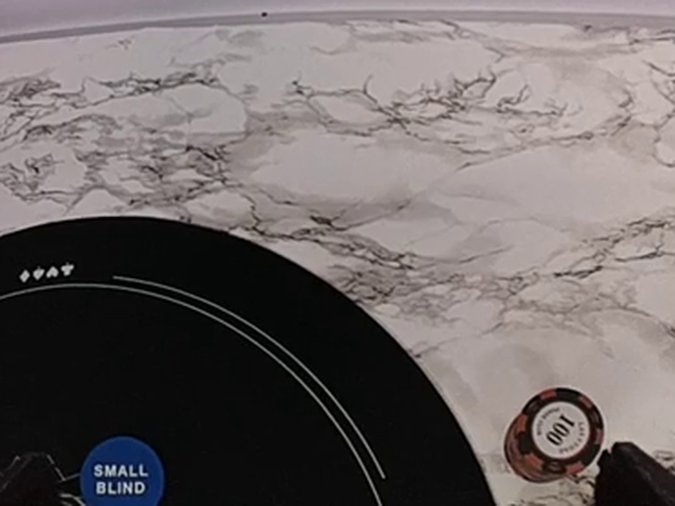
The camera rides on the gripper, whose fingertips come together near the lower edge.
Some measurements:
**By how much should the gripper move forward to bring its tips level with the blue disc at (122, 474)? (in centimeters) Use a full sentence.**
In the pointing direction, the distance still to close between the jaws and the blue disc at (122, 474) is 13.6 cm.

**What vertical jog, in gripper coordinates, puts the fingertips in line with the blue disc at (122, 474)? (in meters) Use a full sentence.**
For the arm to point straight at the blue disc at (122, 474), its up/down shift in the gripper's own frame is 0.182 m down.

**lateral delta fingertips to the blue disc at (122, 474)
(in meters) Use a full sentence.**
I need to move sideways to line up with the blue disc at (122, 474), and the move is 0.106 m left.

